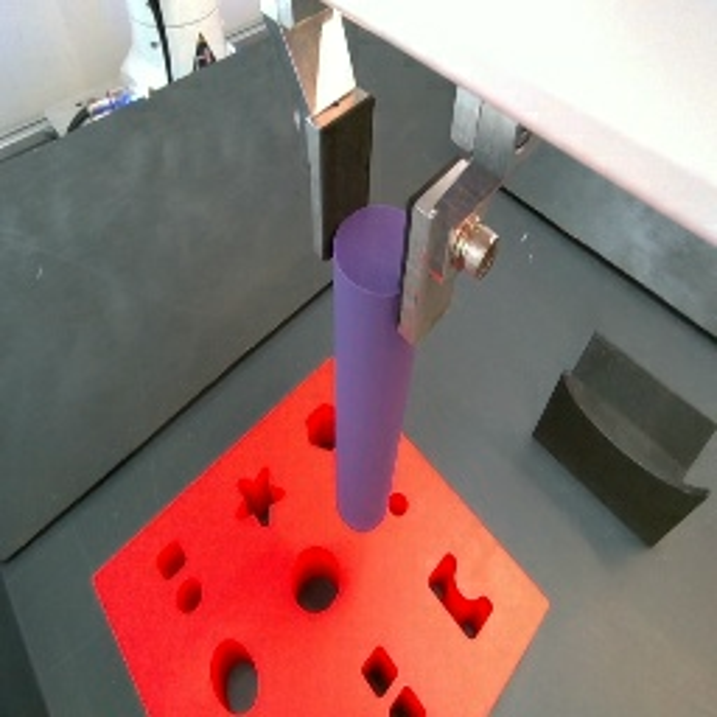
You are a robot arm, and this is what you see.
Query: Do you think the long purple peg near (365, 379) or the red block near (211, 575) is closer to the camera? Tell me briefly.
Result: The long purple peg is closest.
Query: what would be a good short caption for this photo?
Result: gripper holding a cylinder above a board with holes
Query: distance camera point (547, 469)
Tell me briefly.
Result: Maybe 407 millimetres.
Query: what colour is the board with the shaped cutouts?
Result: the board is bright red.
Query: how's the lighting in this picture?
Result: bright, with a washed-out area at the top right
